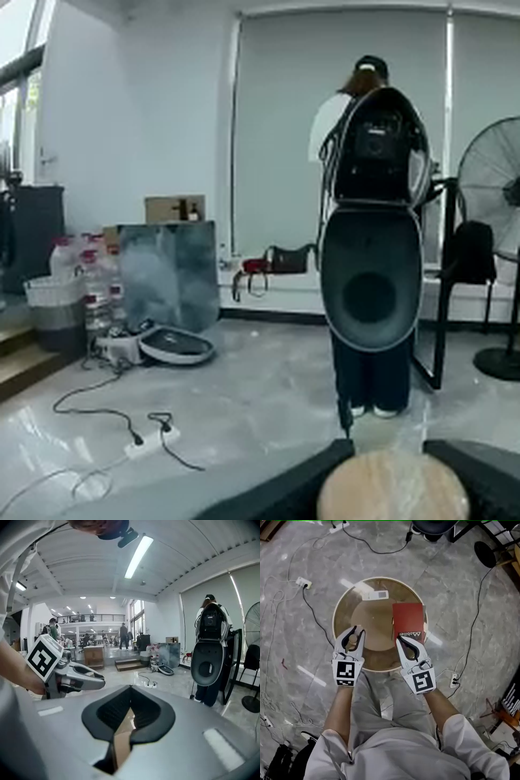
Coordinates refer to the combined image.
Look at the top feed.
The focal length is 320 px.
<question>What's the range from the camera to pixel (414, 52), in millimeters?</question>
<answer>2033</answer>
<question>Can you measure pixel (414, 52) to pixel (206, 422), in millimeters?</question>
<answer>2712</answer>
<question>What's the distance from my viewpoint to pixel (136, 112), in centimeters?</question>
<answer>279.5</answer>
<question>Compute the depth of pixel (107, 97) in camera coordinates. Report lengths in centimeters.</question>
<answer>290.3</answer>
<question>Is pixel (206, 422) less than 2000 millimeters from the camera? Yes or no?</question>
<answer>yes</answer>
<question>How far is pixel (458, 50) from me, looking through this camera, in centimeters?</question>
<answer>189.6</answer>
